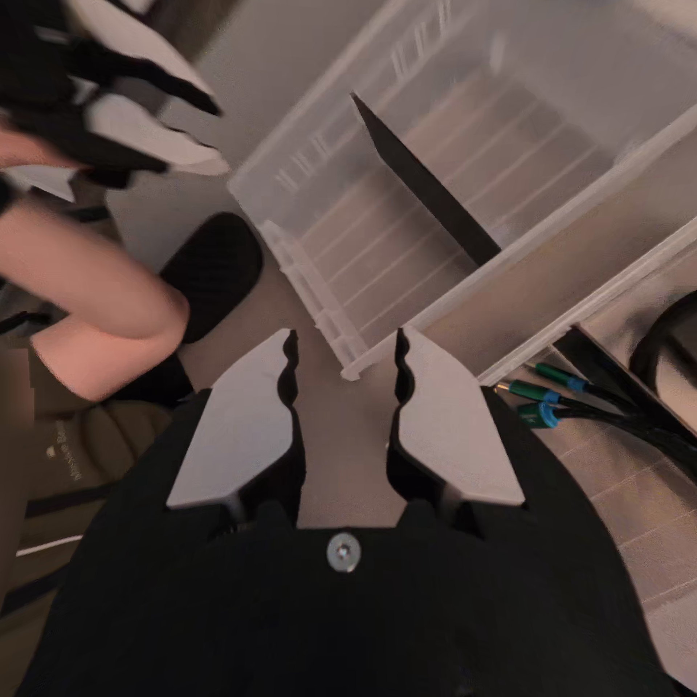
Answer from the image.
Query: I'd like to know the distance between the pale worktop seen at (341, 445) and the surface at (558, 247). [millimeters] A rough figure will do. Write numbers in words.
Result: two hundred seventy-five millimetres
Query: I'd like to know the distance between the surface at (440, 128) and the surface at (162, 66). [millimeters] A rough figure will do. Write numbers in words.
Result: two hundred forty-eight millimetres
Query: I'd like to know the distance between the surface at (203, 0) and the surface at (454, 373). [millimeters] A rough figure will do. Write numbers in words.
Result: two thousand six hundred fifty-eight millimetres
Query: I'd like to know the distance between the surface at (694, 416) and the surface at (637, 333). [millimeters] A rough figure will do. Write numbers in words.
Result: sixty-eight millimetres
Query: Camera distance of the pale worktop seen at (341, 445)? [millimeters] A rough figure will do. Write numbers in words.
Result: three hundred thirteen millimetres
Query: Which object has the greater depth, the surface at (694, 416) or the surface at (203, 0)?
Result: the surface at (203, 0)
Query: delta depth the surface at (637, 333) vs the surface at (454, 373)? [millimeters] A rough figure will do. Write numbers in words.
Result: one hundred twenty-eight millimetres
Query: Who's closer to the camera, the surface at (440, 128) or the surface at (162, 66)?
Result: the surface at (162, 66)
